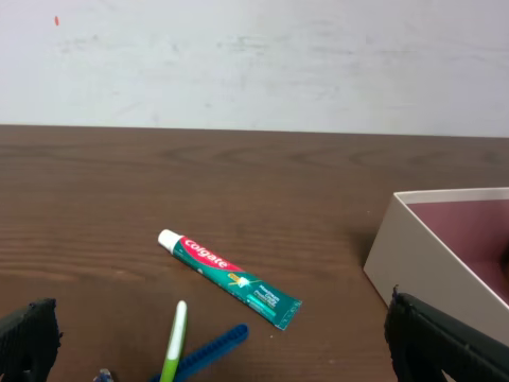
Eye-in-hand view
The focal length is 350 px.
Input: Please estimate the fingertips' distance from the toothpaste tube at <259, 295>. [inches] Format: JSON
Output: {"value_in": 8.1}
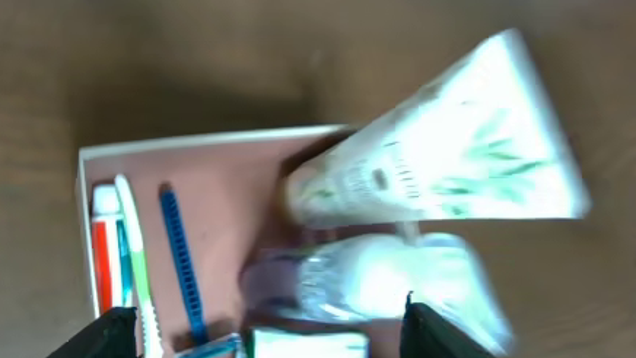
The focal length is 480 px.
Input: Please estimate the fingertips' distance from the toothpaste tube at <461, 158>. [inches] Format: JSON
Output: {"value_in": 6.1}
